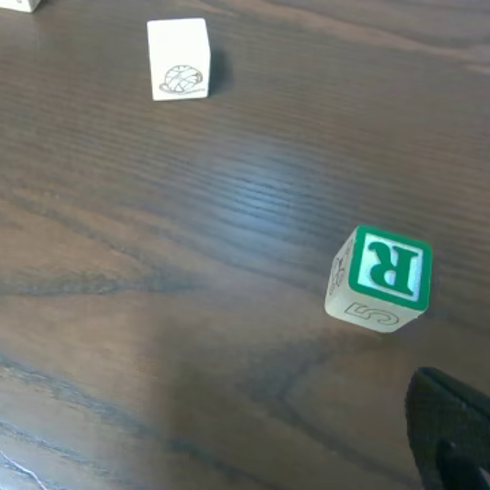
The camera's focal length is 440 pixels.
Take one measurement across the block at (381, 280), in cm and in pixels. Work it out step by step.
True size ≈ 4.0 cm
Endpoints: (367, 326), (396, 234)
Apparent size = √((396 - 367)² + (326 - 234)²) = 96 px
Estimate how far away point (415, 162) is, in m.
0.23
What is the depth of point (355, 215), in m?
0.21
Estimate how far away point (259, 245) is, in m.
0.20
